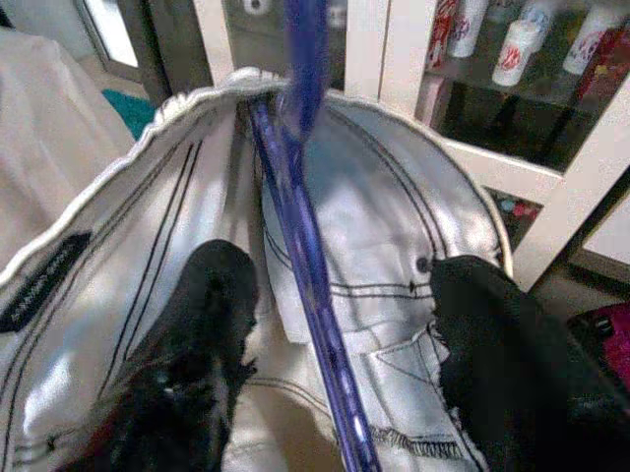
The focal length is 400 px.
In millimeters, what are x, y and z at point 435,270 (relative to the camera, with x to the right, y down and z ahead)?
(32, 11, 108)

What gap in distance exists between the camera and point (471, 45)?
632 mm

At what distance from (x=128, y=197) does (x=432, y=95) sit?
2.059 feet

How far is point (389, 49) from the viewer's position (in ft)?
1.93

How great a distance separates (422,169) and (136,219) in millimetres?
101

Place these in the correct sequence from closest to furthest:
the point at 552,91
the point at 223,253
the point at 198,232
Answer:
the point at 223,253 → the point at 198,232 → the point at 552,91

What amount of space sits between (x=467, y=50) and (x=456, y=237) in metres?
0.60

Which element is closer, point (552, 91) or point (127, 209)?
point (127, 209)

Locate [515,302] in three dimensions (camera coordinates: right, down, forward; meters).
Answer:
(0.037, 0.013, 0.075)

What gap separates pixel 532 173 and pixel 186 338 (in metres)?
0.68

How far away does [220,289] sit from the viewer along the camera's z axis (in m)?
0.08

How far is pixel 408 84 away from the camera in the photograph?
2.027ft

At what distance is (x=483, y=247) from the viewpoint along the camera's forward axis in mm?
145

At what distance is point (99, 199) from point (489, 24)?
2.268 ft

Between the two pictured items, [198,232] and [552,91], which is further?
[552,91]

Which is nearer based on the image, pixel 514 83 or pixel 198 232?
pixel 198 232

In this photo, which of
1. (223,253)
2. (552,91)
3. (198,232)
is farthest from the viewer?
(552,91)

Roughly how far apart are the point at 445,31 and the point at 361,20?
130mm

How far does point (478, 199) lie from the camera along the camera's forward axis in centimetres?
14.6

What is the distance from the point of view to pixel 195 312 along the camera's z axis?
73mm

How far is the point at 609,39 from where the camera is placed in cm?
53.3

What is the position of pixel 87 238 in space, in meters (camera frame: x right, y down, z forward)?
(-0.067, 0.002, 0.117)

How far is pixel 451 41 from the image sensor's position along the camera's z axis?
24.83 inches
